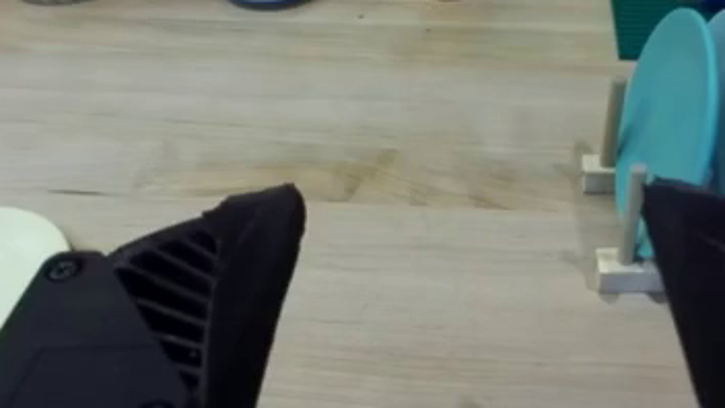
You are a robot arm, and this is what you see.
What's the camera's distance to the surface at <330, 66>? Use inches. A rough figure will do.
Roughly 20 in from the viewpoint.
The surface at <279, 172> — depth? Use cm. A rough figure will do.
That's 44 cm.
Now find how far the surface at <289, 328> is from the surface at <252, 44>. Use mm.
About 248 mm, straight-line.
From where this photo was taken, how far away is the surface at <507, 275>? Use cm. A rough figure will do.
Roughly 37 cm from the viewpoint.
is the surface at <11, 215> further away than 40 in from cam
No.
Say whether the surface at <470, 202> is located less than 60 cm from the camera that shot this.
Yes.
